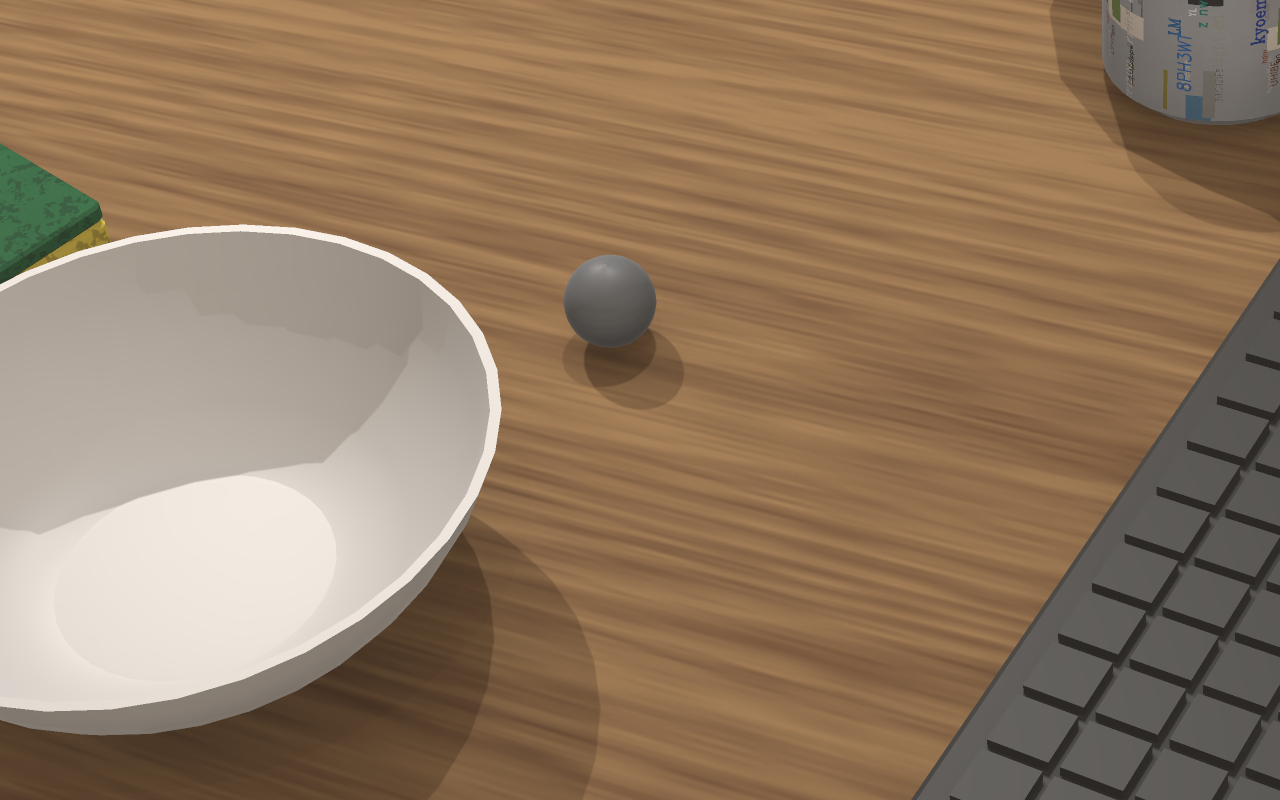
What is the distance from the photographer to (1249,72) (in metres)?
0.823

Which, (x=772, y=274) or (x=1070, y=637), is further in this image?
(x=772, y=274)

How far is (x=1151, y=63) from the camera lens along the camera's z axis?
2.733 feet

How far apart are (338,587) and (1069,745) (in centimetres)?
20.2

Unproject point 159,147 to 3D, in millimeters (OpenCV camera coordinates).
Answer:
(-157, -83, 902)

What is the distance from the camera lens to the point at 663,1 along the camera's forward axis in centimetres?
93.0

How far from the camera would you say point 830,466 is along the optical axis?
75.3 cm

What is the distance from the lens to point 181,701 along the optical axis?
64.8cm

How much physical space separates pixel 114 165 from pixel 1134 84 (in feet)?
1.075

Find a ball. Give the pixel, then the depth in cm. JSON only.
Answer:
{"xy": [609, 301], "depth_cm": 78.2}

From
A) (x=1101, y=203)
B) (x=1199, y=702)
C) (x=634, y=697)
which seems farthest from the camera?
(x=1101, y=203)

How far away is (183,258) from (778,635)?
8.13 inches

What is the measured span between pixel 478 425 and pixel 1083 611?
0.534 ft

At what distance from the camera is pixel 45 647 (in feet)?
2.395

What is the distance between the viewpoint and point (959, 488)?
741 mm

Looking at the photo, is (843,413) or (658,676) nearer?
(658,676)

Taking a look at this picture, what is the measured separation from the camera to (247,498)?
0.765 metres

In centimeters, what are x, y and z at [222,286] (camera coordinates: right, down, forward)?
(-11.8, -3.2, 78.2)
